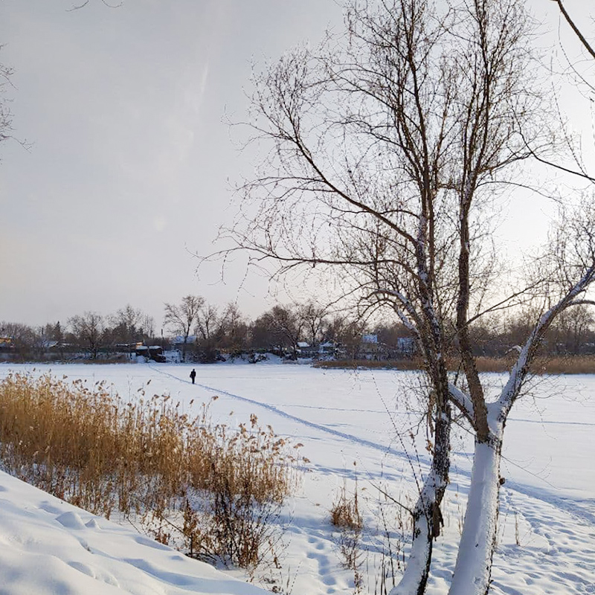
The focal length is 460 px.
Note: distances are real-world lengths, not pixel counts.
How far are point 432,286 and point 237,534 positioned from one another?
9.80 ft

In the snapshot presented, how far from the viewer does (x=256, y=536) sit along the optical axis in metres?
4.56

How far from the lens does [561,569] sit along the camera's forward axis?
4.94 metres

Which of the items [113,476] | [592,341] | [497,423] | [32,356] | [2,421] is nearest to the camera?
[497,423]

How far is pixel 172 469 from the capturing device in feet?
19.5

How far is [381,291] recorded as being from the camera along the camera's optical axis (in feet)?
12.8

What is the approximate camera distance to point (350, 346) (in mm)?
4305

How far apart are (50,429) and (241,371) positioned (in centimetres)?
3600

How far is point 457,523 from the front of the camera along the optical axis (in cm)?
608

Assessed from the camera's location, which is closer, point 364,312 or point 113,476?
point 364,312

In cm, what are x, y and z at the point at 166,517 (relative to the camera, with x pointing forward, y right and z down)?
(506, -145, 243)

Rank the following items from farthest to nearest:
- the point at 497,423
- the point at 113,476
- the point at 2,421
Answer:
the point at 2,421
the point at 113,476
the point at 497,423

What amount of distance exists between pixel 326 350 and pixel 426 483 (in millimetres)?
1999

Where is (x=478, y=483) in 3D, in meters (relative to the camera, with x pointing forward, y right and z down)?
(3.65, 1.45, 1.49)

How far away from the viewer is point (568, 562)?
5117 mm

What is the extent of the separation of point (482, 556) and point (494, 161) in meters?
3.34

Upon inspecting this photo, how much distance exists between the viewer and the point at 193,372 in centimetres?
2594

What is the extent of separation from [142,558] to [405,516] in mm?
4216

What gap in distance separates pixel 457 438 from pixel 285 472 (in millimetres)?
5492

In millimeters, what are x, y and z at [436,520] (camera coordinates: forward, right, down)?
(3844, 1167, 1873)

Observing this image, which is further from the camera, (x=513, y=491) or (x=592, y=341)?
(x=592, y=341)

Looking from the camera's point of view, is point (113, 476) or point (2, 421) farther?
point (2, 421)

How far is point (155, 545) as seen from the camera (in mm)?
3238
